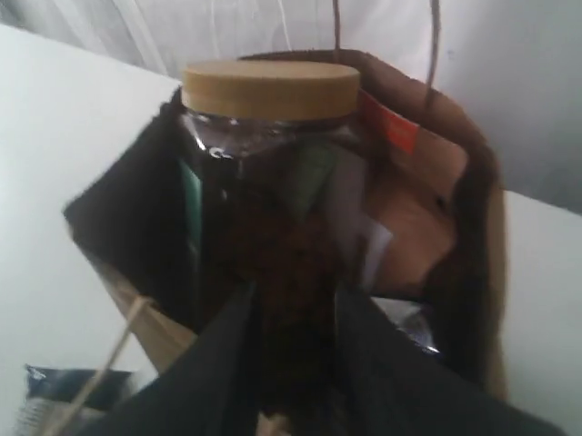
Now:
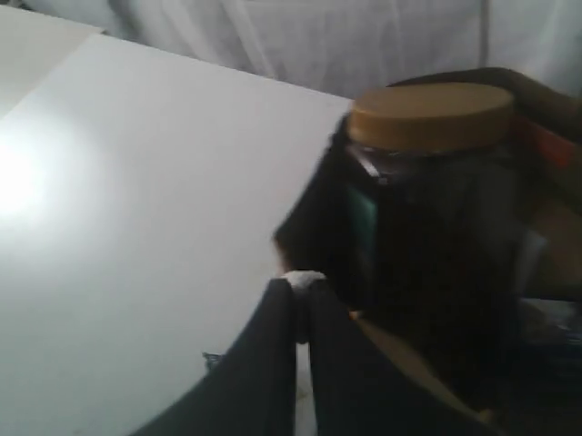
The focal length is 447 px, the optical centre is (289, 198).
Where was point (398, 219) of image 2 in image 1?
[229, 202]
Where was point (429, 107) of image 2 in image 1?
[267, 72]
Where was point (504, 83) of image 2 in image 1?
[360, 65]
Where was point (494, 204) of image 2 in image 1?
[344, 195]
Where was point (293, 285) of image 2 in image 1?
on the gripper
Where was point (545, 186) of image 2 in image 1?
[392, 175]
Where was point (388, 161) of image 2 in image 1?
[219, 131]
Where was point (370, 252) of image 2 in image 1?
[197, 241]
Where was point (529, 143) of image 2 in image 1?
[378, 127]
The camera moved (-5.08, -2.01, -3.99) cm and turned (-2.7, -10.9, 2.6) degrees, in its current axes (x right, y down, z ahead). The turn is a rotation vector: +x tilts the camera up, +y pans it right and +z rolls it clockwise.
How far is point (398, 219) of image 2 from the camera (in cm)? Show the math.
Match in image 1: (229, 202)
Lens distortion: small
Corrected for the turn = (229, 202) rotated by (2.7, 10.9, -2.6) degrees = (314, 182)
Disparity in x = 314 − 398 = -84 px
Pixels from centre = 314 − 289 = 25 px
Depth = (focal length × move right − pixels from centre × move ahead) / disparity = (447 × (-5.08) − 25 × (-3.99)) / (-84) = (-2270.76 − (-99.75)) / (-84) = -2171.01 / (-84) = 25.8 cm
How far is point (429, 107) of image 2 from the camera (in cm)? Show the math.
Match in image 1: (267, 72)
Lens distortion: small
Corrected for the turn = (267, 72) rotated by (2.7, 10.9, -2.6) degrees = (346, 47)
Disparity in x = 346 − 429 = -83 px
Pixels from centre = 346 − 289 = 57 px
Depth = (focal length × move right − pixels from centre × move ahead) / disparity = (447 × (-5.08) − 57 × (-3.99)) / (-83) = (-2270.76 − (-227.43)) / (-83) = -2043.33 / (-83) = 24.6 cm
